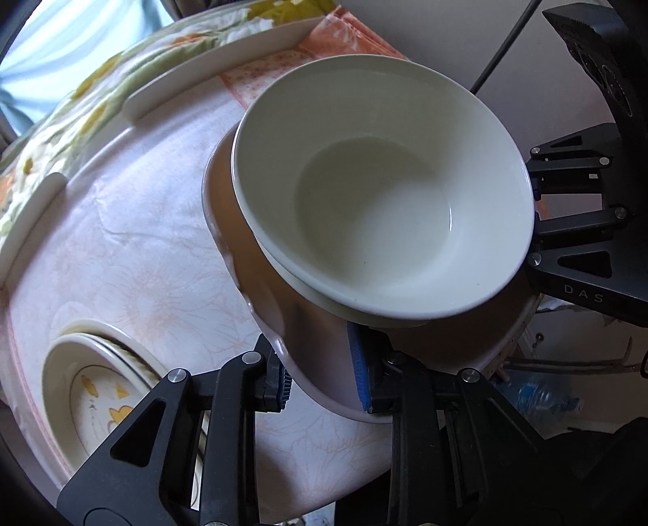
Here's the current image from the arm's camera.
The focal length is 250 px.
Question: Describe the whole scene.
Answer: A plain white bowl sits over a larger pinkish dish with a wavy rim, with black gripper parts reaching in from the bottom and the right. They are above a pale surface with a faint floral pattern, and a stack of bowls with a yellow-orange design is at the lower left. Patterned fabric and a light blue curtain-like cloth are visible toward the top left.

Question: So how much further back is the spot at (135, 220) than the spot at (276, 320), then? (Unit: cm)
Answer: about 8.6cm

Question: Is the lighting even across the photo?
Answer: No, it is bright near the top left corner and much darker around the bottom and right edges.

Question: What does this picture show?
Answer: It shows black robotic grippers around a white bowl and a larger pinkish dish, with more patterned bowls stacked nearby on a pale floral surface.

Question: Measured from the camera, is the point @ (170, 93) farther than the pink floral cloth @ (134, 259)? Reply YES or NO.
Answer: YES

